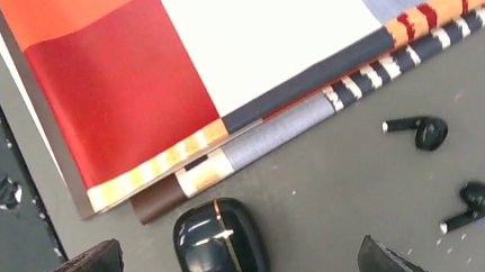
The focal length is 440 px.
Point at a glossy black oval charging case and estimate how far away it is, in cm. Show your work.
Pixel: (221, 251)
Edge pixels: (182, 267), (260, 238)
Apparent span = √((260 - 182)² + (267 - 238)²) = 83 px
Physical span ≈ 4.2 cm
Distance from the camera = focal length × physical span / apparent span = 440 × 4.2 / 83 = 22.3 cm
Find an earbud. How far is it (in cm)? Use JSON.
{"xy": [481, 199], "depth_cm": 21.9}
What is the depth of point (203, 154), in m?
0.239
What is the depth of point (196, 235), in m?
0.220
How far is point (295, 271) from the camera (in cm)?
23.5
